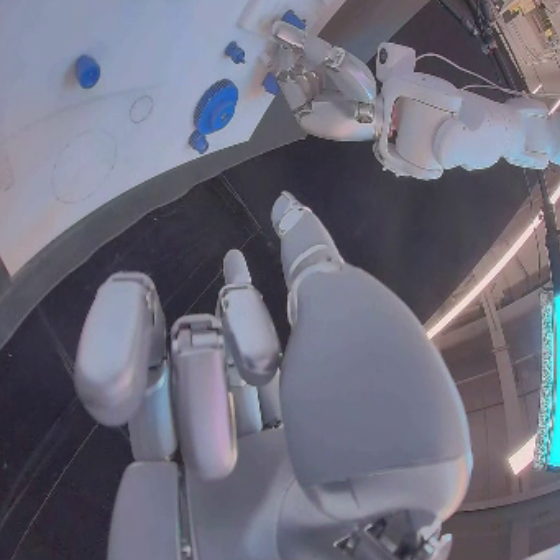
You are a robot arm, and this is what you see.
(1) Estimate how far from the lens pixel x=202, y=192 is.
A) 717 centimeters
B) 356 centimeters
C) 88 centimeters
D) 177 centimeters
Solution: C
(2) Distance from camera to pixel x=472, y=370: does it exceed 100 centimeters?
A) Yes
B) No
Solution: A
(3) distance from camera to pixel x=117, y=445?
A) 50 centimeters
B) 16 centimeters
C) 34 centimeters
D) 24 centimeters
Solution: A
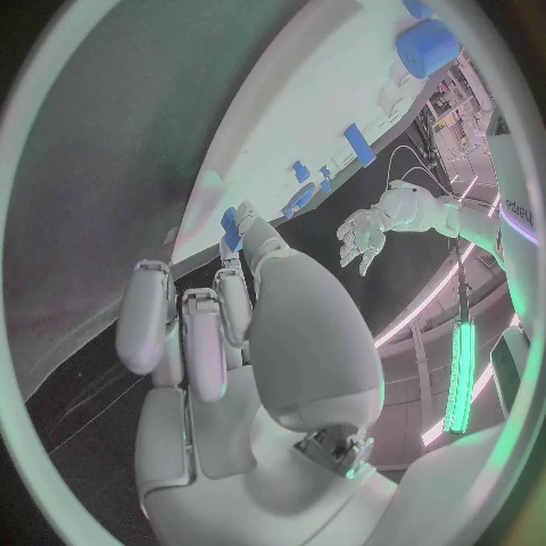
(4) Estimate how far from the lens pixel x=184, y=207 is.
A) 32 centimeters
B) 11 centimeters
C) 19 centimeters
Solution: B
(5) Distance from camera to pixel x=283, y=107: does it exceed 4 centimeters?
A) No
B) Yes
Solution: B
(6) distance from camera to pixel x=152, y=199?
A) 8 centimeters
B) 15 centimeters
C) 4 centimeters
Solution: A
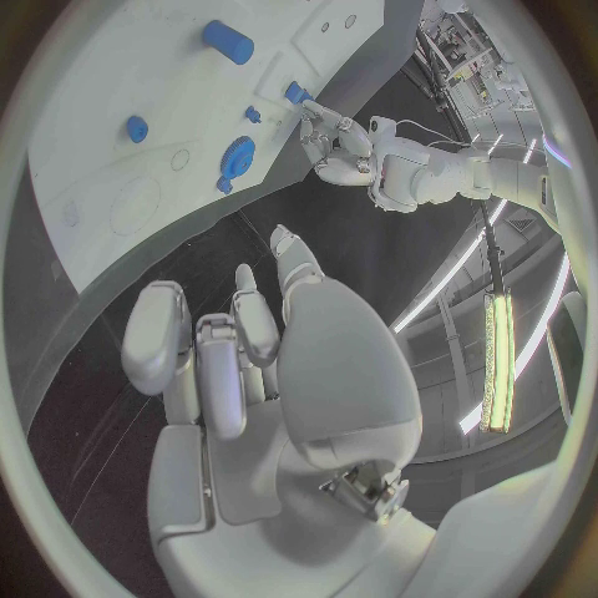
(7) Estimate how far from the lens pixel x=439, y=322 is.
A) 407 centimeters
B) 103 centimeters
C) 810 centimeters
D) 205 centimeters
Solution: D
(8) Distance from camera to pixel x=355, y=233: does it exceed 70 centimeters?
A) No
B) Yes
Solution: B
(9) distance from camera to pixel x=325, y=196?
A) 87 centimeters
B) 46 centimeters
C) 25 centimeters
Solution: A
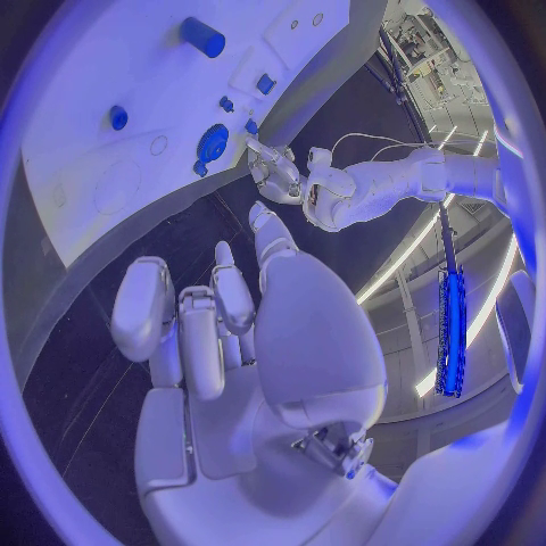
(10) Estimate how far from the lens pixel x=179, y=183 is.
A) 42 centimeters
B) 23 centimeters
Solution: B
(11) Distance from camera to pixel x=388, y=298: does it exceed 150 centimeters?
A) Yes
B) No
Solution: A
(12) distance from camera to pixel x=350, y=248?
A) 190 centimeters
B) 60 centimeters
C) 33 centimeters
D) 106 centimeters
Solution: D
